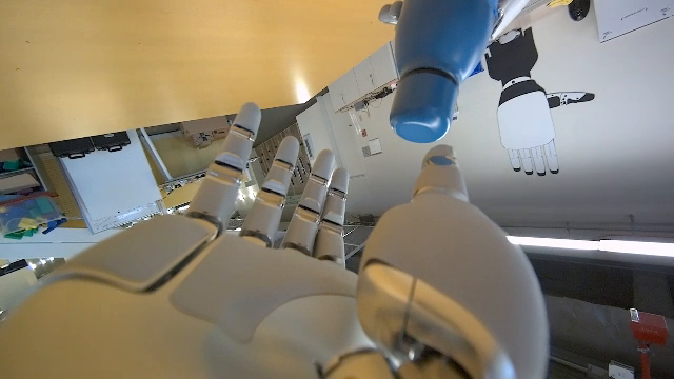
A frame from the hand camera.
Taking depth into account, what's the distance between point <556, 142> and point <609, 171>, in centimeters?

58

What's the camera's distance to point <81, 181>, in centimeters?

393

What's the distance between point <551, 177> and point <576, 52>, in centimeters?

139

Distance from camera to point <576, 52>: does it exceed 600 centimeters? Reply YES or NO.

NO

